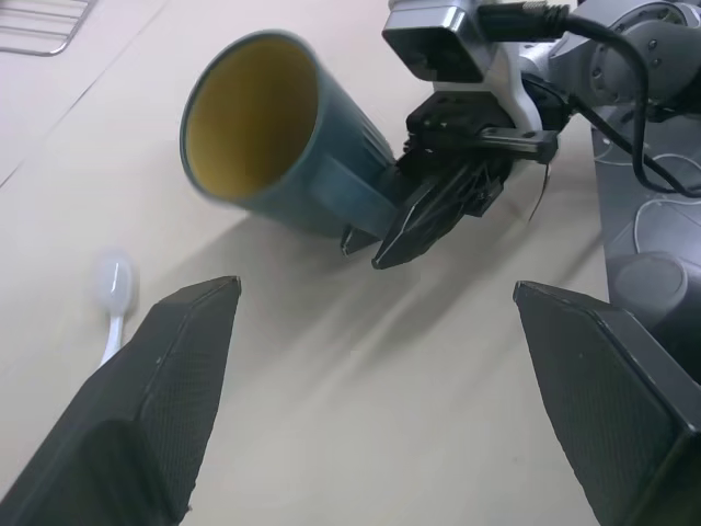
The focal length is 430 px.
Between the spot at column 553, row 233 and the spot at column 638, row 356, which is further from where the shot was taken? The spot at column 553, row 233
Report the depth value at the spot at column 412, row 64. About 19.8 cm
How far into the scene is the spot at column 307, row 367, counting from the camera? About 23.8 cm
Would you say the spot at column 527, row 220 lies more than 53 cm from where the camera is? No
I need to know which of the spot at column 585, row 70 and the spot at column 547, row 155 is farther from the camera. The spot at column 585, row 70
